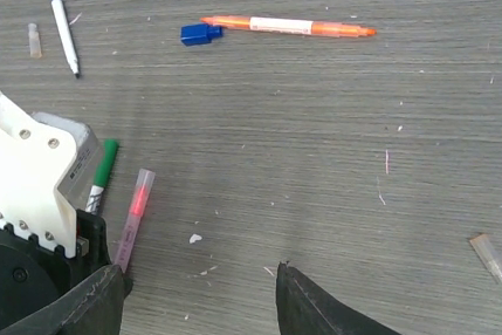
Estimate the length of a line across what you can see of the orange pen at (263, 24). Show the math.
True size ≈ 13.7 cm
Edges: (201, 20), (375, 32)
Apparent size = √((375 − 201)² + (32 − 20)²) = 174 px
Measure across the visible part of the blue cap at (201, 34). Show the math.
True size ≈ 3.3 cm
Edges: (181, 34), (221, 34)
Apparent size = 221 − 181 = 40 px
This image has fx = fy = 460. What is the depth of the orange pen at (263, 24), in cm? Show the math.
Distance = focal length × true size ÷ apparent size = 460 × 13.7 ÷ 174 = 36.2 cm
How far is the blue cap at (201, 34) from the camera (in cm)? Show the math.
Distance = focal length × true size ÷ apparent size = 460 × 3.3 ÷ 40 = 38.0 cm
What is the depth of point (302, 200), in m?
0.339
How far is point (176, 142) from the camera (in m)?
0.381
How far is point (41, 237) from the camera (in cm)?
26.0
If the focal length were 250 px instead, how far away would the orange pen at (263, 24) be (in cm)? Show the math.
Distance = focal length × true size ÷ apparent size = 250 × 13.7 ÷ 174 = 19.7 cm
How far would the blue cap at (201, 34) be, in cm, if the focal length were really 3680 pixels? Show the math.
Distance = focal length × true size ÷ apparent size = 3680 × 3.3 ÷ 40 = 303.6 cm
